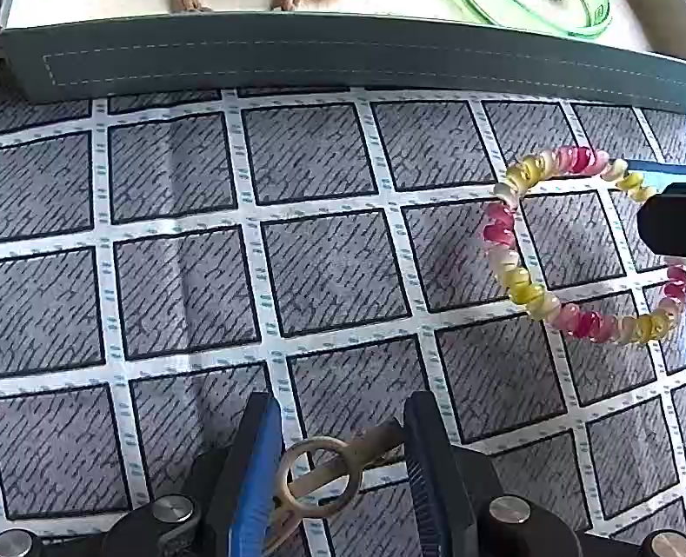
Please report the distance between the lens and point <427, 447>.
a) 5.5 centimetres b) 18.7 centimetres c) 10.1 centimetres
c)
Which is the more faraway one, point <25, 127> or point <677, 36>?
a) point <25, 127> b) point <677, 36>
b)
How long would a straight line from point <677, 36> to point <427, 447> be?
a) 24.4 centimetres b) 16.8 centimetres
a)
Estimate, in the real 3D scene, the distance from point <365, 400> to point <336, 69>.
a) 23.1 centimetres b) 10.2 centimetres c) 15.3 centimetres
b)
Compute the depth of point <336, 69> in camera coordinates.
a) 16.2 centimetres b) 29.2 centimetres
a)
Depth estimate for point <217, 323>, please.
a) 30.6 centimetres b) 20.7 centimetres c) 9.5 centimetres d) 14.0 centimetres
d)
camera to point <365, 400> distance pls
a) 14.3 centimetres b) 26.3 centimetres
a)
Work out how far point <239, 304> is from the camera's viewpoint.
a) 26.4 centimetres b) 4.2 centimetres c) 7.8 centimetres d) 14.3 centimetres
d)
